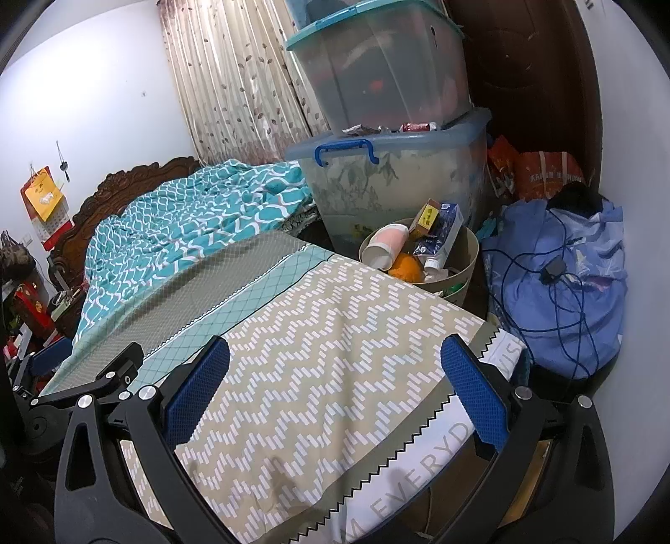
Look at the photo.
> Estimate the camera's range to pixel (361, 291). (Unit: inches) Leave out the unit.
14.0
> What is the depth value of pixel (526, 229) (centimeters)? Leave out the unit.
59.0
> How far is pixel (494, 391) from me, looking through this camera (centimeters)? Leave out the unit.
6.4
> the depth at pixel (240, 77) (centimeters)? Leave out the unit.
126.9
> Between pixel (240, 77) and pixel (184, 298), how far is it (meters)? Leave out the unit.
1.563
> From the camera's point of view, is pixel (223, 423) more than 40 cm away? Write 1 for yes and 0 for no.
0
